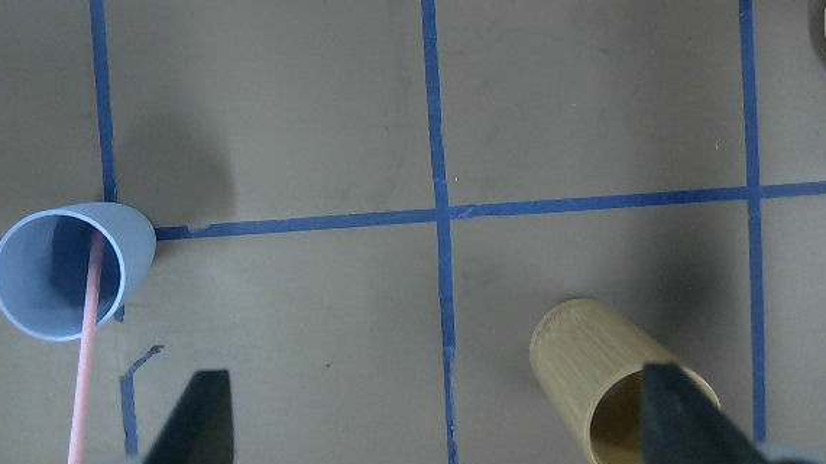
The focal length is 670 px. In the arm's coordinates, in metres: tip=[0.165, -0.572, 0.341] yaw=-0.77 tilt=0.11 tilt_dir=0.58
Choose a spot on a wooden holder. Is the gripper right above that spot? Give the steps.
Wooden holder: pixel (589, 354)
Where the gripper would land: (389, 216)
Gap right in the image: about 0.121 m
Gap up in the image: about -0.080 m
Image right, in the arm's axes = (cos(yaw), sin(yaw)) = (cos(-0.77), sin(-0.77)) = (0.718, -0.696)
Image up, in the arm's axes = (-sin(yaw), cos(yaw)) = (0.696, 0.718)
Move = gap right * image right + gap up * image up = 0.121 * (0.718, -0.696) + (-0.080) * (0.696, 0.718) = (0.031, -0.142) m
Target = tip + move = (0.165, -0.572) + (0.031, -0.142) = (0.196, -0.714) m
Length of the move = sqrt(0.031^2 + (-0.142)^2) = 0.145 m
Lined up (within 0.02 m)? 0.145 >= 0.02, so no
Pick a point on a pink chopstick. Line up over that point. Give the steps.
Pink chopstick: pixel (91, 304)
Where the gripper would land: (389, 216)
Gap right in the image: about -0.187 m
Gap up in the image: about -0.040 m
Image right, in the arm's axes = (cos(yaw), sin(yaw)) = (cos(-0.77), sin(-0.77)) = (0.718, -0.696)
Image up, in the arm's axes = (-sin(yaw), cos(yaw)) = (0.696, 0.718)
Move = gap right * image right + gap up * image up = -0.187 * (0.718, -0.696) + (-0.040) * (0.696, 0.718) = (-0.162, 0.101) m
Target = tip + move = (0.165, -0.572) + (-0.162, 0.101) = (0.003, -0.471) m
Length of the move = sqrt((-0.162)^2 + 0.101^2) = 0.191 m
Lined up already (within 0.02 m)? 0.191 >= 0.02, so no
